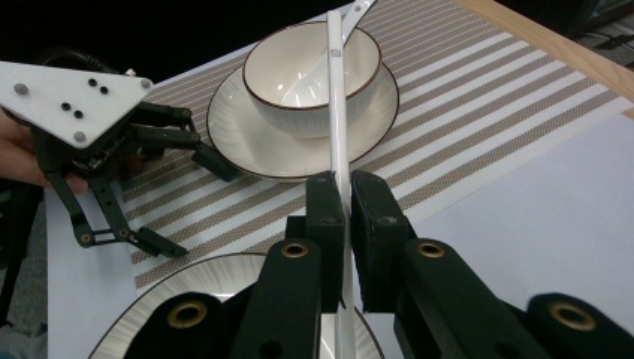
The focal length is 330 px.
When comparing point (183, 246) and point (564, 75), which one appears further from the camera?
point (564, 75)

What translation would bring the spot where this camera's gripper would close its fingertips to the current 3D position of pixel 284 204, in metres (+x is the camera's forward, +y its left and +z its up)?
(0.165, 0.035, -0.014)

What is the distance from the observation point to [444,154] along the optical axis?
0.285 metres

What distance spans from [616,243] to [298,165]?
0.788 ft

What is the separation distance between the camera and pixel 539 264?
223mm

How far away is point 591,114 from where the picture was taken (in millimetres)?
289

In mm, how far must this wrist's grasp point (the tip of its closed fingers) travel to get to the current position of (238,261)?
126

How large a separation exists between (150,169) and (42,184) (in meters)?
0.101

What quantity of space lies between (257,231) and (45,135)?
15.7 centimetres

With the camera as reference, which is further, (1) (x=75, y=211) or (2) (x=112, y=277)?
(2) (x=112, y=277)

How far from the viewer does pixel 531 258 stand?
226mm

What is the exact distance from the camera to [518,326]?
0.163 ft

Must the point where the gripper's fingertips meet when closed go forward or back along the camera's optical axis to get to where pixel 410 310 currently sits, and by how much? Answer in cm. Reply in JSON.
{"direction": "back", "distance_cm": 4.3}

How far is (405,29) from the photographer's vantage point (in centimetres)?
39.7

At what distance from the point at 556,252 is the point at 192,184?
0.978 ft

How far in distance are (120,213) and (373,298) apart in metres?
0.217

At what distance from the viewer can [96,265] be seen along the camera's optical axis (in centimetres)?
27.0

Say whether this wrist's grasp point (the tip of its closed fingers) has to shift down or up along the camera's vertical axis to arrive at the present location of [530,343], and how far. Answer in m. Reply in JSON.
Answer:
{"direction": "down", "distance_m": 0.017}

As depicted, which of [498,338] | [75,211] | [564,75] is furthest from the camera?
[564,75]

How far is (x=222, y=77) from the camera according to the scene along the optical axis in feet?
1.281

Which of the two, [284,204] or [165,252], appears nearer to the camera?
[165,252]

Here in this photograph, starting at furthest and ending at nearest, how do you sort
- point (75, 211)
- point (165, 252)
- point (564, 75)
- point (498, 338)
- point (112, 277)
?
point (564, 75) > point (112, 277) > point (165, 252) > point (75, 211) > point (498, 338)

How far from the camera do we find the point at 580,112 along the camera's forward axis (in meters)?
0.291

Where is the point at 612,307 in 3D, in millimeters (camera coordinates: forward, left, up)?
(203, -186, -80)

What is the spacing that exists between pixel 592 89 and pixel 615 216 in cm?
14.1

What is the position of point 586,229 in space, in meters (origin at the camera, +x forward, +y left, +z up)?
(0.232, -0.195, -0.036)

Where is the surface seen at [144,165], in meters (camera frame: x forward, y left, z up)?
(0.325, 0.172, 0.014)
